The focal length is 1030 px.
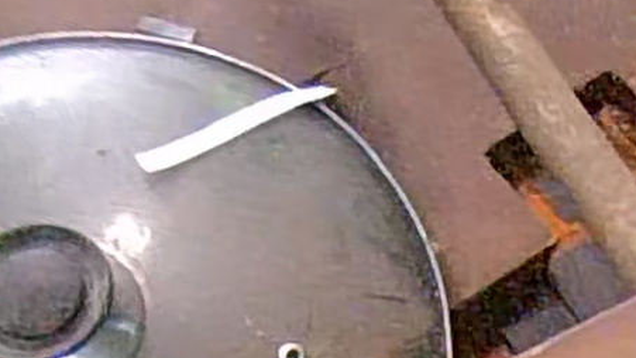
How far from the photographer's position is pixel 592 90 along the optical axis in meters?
0.41

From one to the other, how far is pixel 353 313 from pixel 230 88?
10.9 centimetres

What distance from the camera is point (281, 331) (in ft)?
1.08

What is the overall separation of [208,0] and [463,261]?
15.6cm

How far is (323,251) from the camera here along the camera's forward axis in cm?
35.0

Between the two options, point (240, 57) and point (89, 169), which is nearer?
point (89, 169)

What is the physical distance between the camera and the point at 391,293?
13.60 inches

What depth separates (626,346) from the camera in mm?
182

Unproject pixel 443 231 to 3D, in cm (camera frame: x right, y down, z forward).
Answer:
(4.5, 1.9, 37.0)

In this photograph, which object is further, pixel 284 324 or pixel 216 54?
pixel 216 54

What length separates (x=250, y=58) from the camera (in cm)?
41.3

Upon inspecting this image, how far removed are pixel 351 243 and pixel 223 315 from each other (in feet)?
0.17

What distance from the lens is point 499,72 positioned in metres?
0.25

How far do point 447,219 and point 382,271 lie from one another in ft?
0.13

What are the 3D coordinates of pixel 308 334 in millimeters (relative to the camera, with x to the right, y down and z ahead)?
(-3, 50, 333)

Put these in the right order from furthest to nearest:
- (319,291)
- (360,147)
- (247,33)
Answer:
(247,33)
(360,147)
(319,291)

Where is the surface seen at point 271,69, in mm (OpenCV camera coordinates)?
(-18, -43, 410)

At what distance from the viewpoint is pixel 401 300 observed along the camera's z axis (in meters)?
0.34

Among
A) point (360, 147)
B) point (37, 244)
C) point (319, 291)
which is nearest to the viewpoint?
point (37, 244)

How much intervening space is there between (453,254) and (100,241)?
122 mm

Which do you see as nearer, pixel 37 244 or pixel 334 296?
pixel 37 244

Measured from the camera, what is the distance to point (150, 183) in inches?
13.86

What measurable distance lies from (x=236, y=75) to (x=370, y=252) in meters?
0.10
